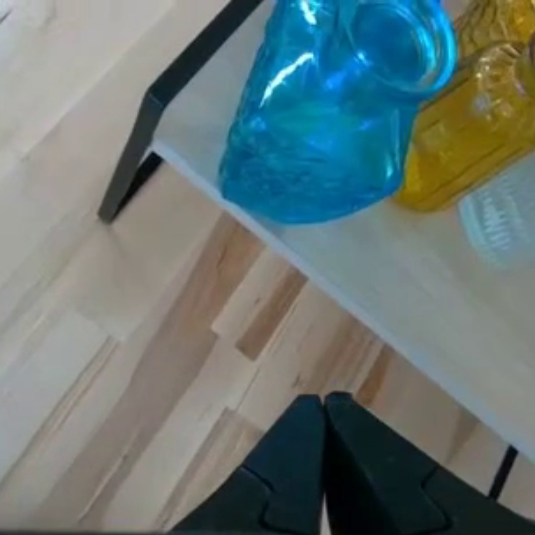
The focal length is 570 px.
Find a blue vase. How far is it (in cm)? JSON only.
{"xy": [354, 58], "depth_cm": 19.5}
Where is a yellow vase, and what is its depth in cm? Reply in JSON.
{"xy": [488, 122], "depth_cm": 26.5}
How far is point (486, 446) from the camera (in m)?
0.515
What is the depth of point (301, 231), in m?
0.310
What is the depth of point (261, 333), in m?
0.450
